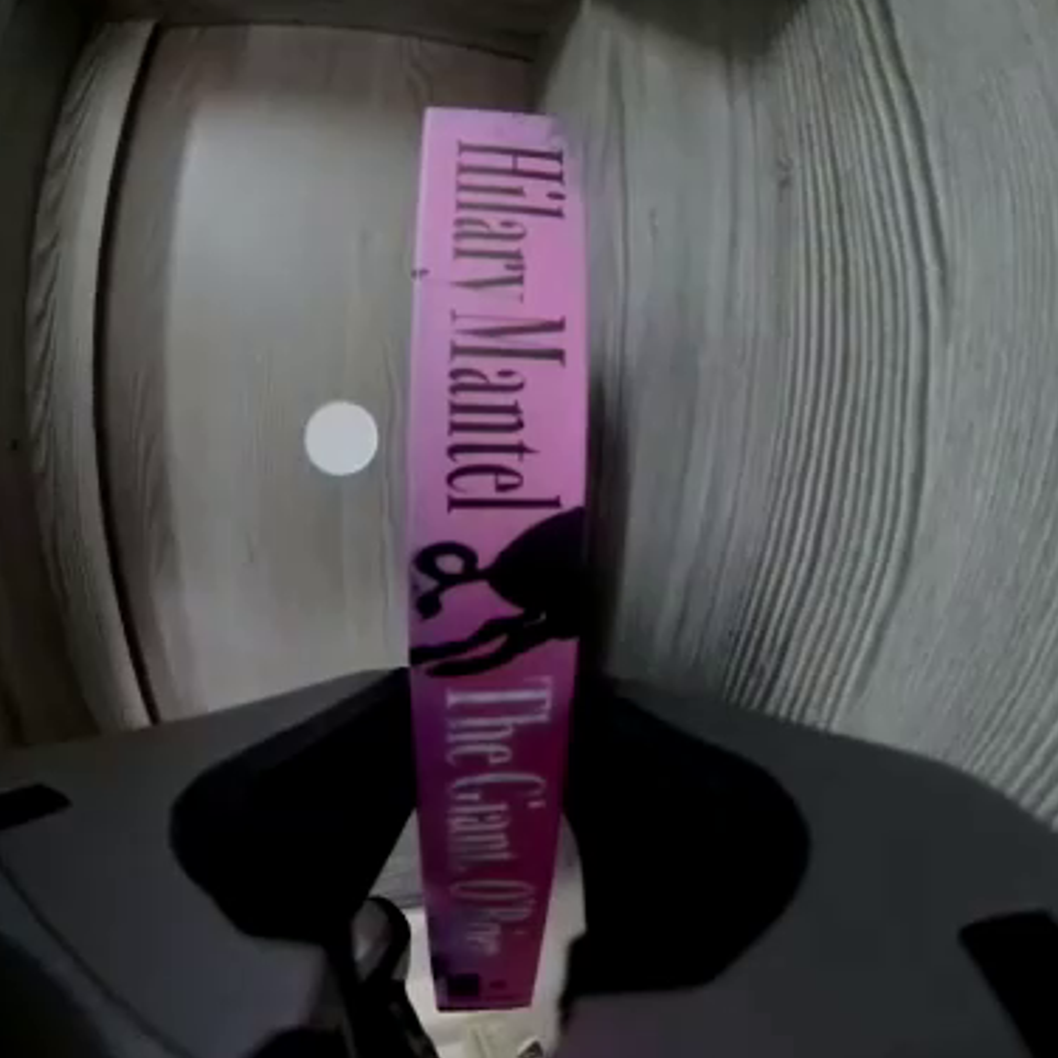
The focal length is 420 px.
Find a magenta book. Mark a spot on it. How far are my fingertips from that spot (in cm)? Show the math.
Where the fingertips would meet: pixel (461, 670), depth ≈ 10.7 cm
Magenta book: pixel (499, 215), depth ≈ 7.4 cm
Forward = object depth - fingertip depth = 7.4 - 10.7 = -3.3 cm
Right of the fingertips ≈ 0.9 cm
Down from the fingertips ≈ -10.2 cm
Straight-line distance = √(forward² + right² + down²) = √((-3.3)² + 0.9² + (-10.2)²) = 10.8 cm
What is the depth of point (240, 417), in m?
0.256
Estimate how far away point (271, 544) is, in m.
0.277
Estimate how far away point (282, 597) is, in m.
0.287
